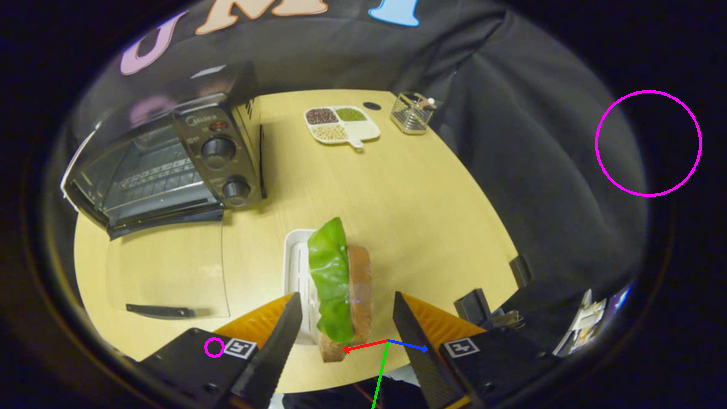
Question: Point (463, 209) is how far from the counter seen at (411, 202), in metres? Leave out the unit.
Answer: 0.112

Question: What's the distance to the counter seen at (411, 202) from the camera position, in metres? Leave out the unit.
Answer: 0.349

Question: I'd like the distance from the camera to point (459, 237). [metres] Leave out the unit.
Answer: 0.318

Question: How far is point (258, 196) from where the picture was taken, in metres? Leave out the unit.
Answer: 0.261

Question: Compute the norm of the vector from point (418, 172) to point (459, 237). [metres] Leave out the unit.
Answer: 0.174

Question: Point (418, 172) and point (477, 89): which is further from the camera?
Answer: point (477, 89)

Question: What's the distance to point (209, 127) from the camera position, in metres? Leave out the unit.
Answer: 0.134

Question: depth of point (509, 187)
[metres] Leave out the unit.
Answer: 0.652

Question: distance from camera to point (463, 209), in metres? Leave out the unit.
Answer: 0.365

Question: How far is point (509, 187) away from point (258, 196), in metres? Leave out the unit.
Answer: 0.822

